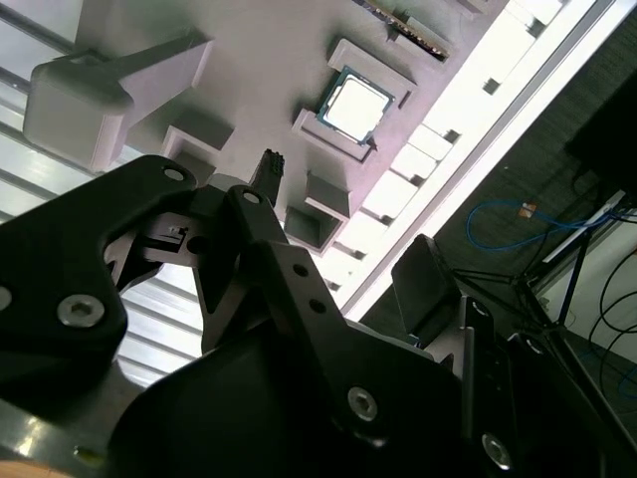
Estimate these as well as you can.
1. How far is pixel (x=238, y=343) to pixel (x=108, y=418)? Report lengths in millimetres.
The distance from pixel (x=238, y=343) to pixel (x=108, y=418) is 25 millimetres.
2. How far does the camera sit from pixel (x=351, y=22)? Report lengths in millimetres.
The z-distance from the camera to pixel (x=351, y=22) is 236 millimetres.
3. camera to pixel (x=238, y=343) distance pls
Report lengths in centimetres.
Pixel (x=238, y=343) has a depth from the camera of 7.7 centimetres.
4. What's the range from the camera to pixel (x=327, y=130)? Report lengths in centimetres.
Relative to the camera, pixel (x=327, y=130) sits at a depth of 26.3 centimetres.
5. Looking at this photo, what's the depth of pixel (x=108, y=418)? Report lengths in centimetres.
The range from the camera to pixel (x=108, y=418) is 5.9 centimetres.
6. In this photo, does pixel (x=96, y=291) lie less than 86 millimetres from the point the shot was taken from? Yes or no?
Yes.
